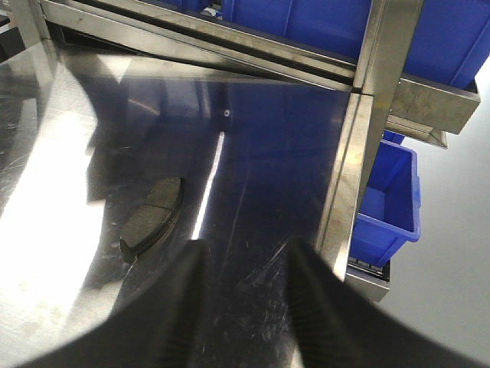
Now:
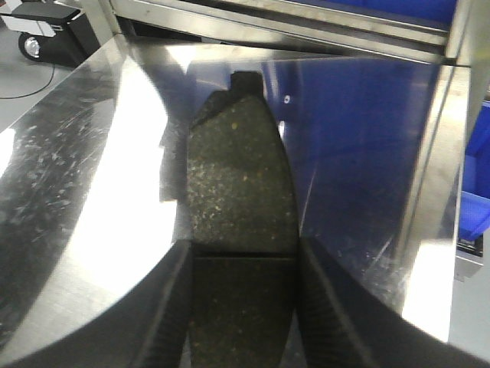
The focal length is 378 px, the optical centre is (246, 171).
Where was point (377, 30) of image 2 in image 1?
[297, 59]
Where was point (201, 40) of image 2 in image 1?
[134, 52]
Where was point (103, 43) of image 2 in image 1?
[29, 46]
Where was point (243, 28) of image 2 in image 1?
[176, 45]
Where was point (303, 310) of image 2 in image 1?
on the gripper
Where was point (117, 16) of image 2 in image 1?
[47, 21]
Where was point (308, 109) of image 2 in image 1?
[236, 121]
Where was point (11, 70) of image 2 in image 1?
out of view
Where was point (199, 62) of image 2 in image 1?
[132, 74]
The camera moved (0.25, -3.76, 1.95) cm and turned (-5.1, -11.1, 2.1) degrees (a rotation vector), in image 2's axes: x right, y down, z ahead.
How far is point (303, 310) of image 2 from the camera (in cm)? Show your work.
Match in image 1: it moves with the camera, so can't triangulate
Depth ≈ 10.9 cm
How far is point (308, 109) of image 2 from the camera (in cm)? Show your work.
Match in image 1: (236, 121)
Lens distortion: small
With the camera's turn undone = (236, 121) rotated by (5.1, 11.1, -2.1) degrees = (308, 84)
Parallax in y = 84 - 109 = -25 px
Pixels from centre = 84 - 171 = -87 px
Depth = (focal length · move down - pixels from centre · move ahead) / parallax = (378 · (-3.76) - (-87) · 1.95) / (-25) = (-1421.28 - (-169.65)) / (-25) = -1251.63 / (-25) = 50.1 cm
